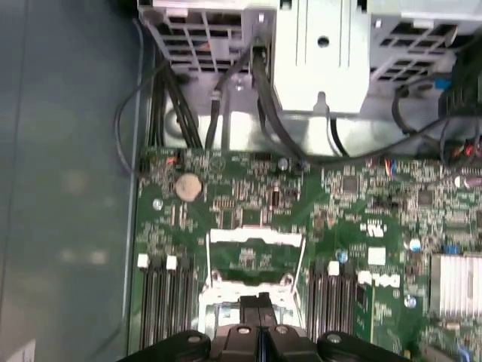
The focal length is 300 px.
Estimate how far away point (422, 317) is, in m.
0.22
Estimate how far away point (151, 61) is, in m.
0.23
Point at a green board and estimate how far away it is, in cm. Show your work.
Position in the image: (248, 220)
Edge pixels: (134, 249), (429, 263)
Size in pixels = √((429 - 134)² + (263 - 249)²) = 295 px
Physical size ≈ 22.5 cm
Distance from the camera = focal length · physical size / size in pixels = 300 · 22.5 / 295 = 22.9 cm
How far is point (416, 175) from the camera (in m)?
0.23
